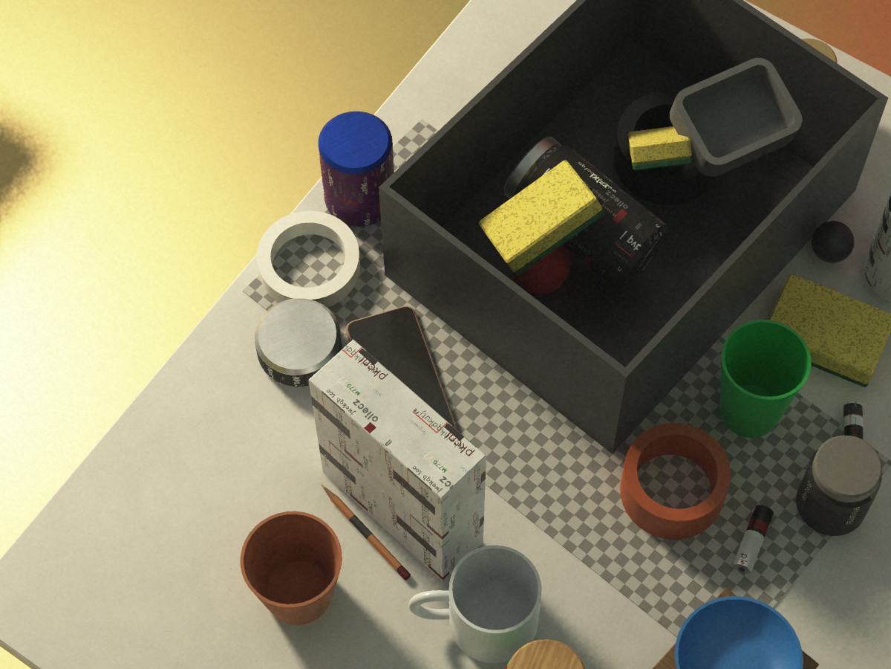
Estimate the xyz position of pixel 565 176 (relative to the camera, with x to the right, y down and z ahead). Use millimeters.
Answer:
(115, -151, 1805)

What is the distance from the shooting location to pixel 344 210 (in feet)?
6.321

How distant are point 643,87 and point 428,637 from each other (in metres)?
0.653

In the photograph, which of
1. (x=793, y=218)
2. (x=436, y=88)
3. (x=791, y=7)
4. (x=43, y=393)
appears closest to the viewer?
(x=793, y=218)

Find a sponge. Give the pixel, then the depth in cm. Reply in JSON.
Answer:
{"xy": [834, 328], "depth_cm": 186.5}

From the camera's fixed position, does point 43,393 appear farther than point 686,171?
Yes

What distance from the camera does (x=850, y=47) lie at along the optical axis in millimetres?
2816

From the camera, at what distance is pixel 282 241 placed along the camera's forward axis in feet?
6.363

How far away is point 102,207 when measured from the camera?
2.694 metres

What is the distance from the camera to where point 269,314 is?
6.131ft

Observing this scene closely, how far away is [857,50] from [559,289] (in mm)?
1094

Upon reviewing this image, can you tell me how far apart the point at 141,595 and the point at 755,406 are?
0.601m

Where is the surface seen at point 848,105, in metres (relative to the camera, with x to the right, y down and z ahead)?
(0.397, -0.226, 1.863)

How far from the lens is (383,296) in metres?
1.917

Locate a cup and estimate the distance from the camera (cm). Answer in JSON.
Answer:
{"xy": [292, 566], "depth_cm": 178.2}

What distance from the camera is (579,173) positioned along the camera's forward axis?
6.035 feet

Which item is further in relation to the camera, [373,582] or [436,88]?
[436,88]

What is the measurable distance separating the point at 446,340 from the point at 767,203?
1.209 ft

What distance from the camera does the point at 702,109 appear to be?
6.140 ft
